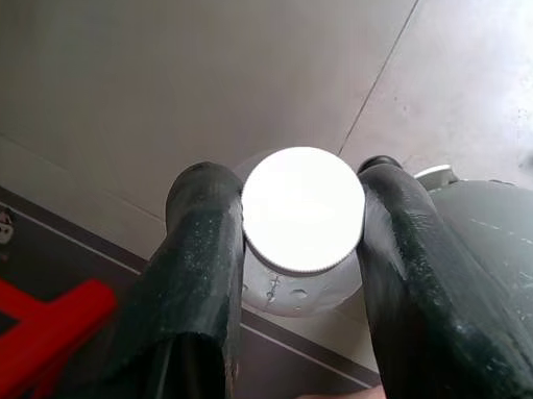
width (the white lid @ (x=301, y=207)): 2.6 cm
